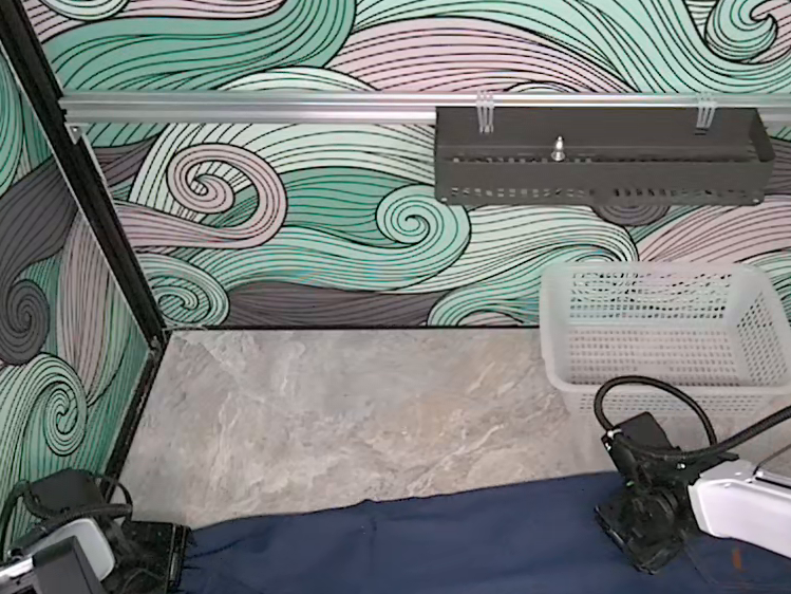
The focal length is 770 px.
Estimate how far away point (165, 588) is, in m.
0.849
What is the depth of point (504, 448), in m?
1.102
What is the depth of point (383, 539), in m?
0.989
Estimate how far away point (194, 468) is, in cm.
108.4
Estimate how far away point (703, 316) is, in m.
1.245
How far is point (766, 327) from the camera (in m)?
1.157
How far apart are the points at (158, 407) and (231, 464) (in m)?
0.166
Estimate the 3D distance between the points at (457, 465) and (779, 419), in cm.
51.4
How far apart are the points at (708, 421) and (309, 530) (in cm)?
52.7
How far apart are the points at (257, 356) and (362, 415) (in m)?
0.215
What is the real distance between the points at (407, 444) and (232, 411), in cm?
26.9
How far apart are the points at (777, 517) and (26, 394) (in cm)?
87.2
